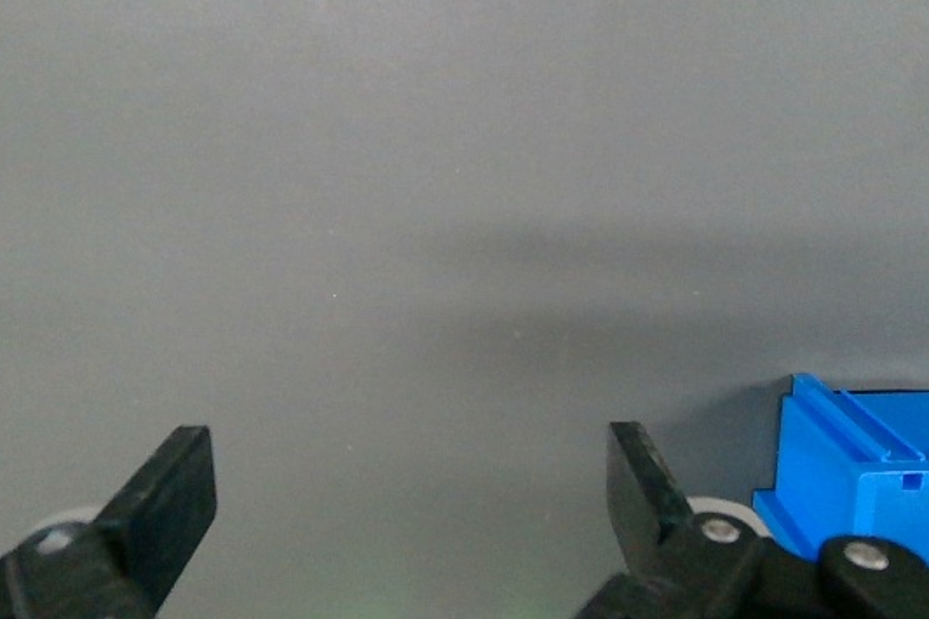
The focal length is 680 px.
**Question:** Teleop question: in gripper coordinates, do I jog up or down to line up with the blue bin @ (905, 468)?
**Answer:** down

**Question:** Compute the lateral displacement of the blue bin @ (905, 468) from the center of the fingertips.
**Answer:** 0.317 m to the right

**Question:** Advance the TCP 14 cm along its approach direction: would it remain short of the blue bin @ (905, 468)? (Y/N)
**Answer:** Y

